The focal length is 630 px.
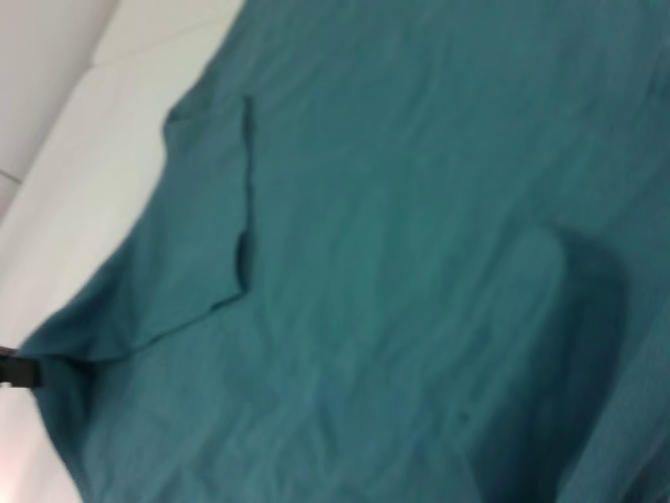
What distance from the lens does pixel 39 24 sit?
84.0 centimetres

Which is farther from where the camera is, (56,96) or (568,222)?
(56,96)

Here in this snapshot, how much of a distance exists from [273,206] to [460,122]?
0.142 meters

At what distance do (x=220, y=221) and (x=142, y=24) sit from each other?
1.448 ft

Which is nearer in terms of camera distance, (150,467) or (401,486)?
(401,486)

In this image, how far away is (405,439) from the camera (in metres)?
0.278

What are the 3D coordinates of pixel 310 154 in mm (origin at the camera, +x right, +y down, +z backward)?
(-21, -66, -420)

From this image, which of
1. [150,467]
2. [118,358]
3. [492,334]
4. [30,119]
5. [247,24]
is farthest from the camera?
[30,119]

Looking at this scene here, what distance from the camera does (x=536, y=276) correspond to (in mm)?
266

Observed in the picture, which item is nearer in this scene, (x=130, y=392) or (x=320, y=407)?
(x=320, y=407)

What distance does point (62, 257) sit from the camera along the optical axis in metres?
0.631

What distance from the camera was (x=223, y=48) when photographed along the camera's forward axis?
1.914 feet

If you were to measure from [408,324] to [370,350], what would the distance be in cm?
2.5

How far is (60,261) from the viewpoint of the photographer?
63.1cm

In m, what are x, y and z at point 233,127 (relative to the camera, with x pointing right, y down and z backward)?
(-0.084, -0.100, -0.500)

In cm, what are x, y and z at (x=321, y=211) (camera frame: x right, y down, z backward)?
(-1.2, -2.6, -38.7)

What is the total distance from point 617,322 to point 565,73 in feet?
0.428

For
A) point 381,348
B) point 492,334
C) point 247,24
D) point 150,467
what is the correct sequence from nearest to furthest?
point 492,334
point 381,348
point 150,467
point 247,24

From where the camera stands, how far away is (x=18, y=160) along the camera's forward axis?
84.5cm

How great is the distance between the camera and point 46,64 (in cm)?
85.3

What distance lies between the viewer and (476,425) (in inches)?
9.98

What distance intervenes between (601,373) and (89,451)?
348mm

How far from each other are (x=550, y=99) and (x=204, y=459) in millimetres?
264
